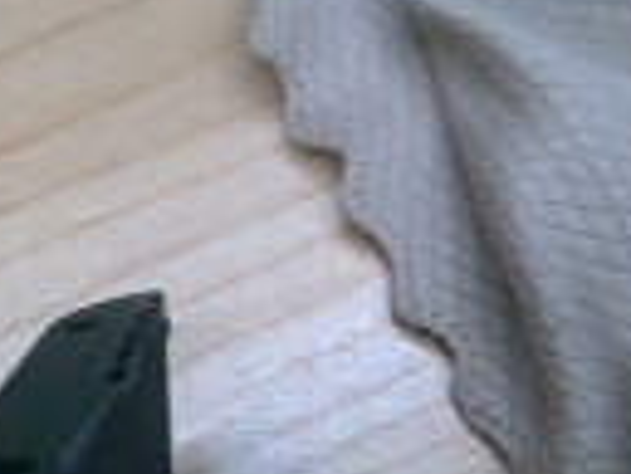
Input: What's the distance from my viewpoint to the point at (100, 466)?
Output: roughly 0.074 m
Input: Report the point-to-point distance between the point at (100, 466) and the point at (501, 105).
Output: roughly 0.063 m
Input: Find the distance between the point at (320, 95) and the camera.
Output: roughly 0.128 m
Input: Would you say the point at (251, 85) or the point at (452, 188) is farther from the camera?
Output: the point at (251, 85)
Input: does the camera sit more than 0.2 m from the point at (501, 105)
Output: nope
Input: How far does the point at (413, 163) lie from the point of view of this shot?
Output: roughly 0.118 m
Input: Tell me the distance from the viewpoint to the point at (139, 139).
Output: roughly 0.135 m
